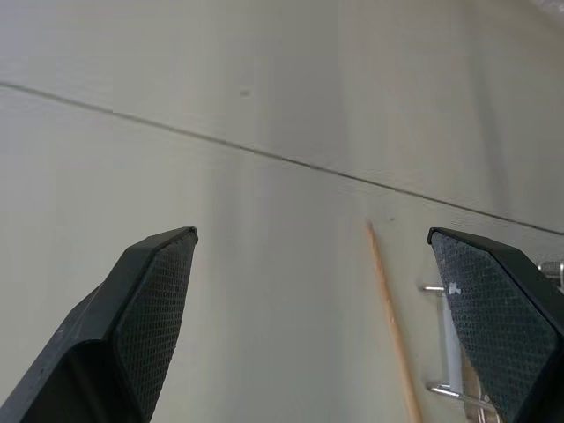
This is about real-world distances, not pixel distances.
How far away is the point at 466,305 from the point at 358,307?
11.9 cm

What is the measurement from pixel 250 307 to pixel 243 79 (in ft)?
0.44

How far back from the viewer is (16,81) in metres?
0.18

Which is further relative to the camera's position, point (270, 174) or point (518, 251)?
point (270, 174)

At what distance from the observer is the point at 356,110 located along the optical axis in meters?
0.23

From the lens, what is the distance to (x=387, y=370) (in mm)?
194

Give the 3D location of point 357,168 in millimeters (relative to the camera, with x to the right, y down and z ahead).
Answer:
(49, -29, 223)

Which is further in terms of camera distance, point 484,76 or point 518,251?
point 484,76

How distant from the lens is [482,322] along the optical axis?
7.7 centimetres

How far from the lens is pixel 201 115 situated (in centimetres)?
20.1

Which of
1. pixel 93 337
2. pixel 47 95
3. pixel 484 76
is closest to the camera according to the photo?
pixel 93 337

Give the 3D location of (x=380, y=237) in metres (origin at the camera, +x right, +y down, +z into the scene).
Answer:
(0.061, 0.015, 0.216)

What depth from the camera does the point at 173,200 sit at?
185mm

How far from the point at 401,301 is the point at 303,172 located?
0.10m

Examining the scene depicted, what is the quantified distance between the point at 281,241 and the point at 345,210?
0.150ft

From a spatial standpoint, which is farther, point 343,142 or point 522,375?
point 343,142

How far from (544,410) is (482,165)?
0.23m

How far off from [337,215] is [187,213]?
3.44 inches

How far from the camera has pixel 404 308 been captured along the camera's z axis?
207 millimetres

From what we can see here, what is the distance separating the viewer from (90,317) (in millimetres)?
61

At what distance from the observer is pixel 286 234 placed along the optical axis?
0.651ft

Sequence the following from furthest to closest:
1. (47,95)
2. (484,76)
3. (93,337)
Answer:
(484,76) > (47,95) > (93,337)

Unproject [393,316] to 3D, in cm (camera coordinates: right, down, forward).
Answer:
(6.6, 6.1, 20.4)
